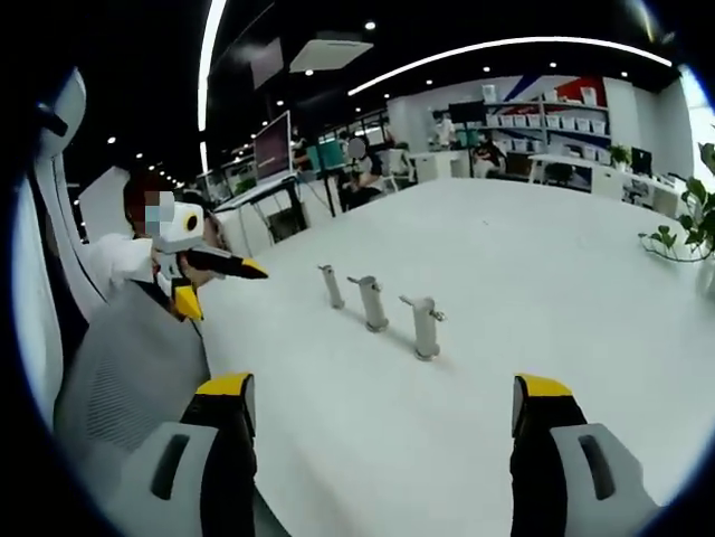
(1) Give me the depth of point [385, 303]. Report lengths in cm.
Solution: 31.5 cm.
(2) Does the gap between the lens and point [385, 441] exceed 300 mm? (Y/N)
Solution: N.
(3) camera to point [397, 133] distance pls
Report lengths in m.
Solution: 4.925 m.
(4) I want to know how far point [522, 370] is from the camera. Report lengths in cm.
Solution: 17.6 cm.
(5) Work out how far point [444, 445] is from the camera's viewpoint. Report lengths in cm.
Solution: 14.0 cm.
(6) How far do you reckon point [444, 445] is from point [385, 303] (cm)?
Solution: 20.1 cm.
